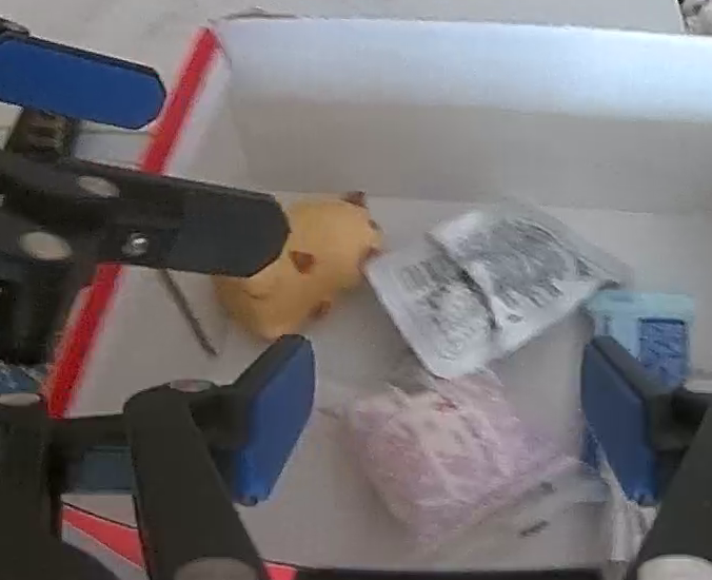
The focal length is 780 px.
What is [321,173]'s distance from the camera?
371mm

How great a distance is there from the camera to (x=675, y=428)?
92 millimetres

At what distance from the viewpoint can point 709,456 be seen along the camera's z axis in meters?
0.076

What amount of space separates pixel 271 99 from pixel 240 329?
3.99 inches

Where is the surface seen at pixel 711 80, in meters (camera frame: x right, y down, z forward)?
(0.143, -0.083, 0.285)

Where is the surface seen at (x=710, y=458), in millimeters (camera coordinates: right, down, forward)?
(37, 19, 76)

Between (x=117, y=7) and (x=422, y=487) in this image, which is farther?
(x=117, y=7)

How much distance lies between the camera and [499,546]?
0.277 meters

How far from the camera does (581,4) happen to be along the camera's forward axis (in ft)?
1.450

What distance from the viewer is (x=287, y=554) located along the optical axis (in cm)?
30.4

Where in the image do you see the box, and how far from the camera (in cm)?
[532, 124], 32.6 cm

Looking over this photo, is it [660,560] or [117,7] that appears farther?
[117,7]

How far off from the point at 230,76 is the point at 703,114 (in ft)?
0.664

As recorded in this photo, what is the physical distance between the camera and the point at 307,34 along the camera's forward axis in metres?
0.305

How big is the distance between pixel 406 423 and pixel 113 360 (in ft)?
0.351

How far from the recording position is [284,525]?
0.311 m

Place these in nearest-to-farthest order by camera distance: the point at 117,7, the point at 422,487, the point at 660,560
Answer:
the point at 660,560 < the point at 422,487 < the point at 117,7

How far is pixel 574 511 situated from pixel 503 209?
0.143m
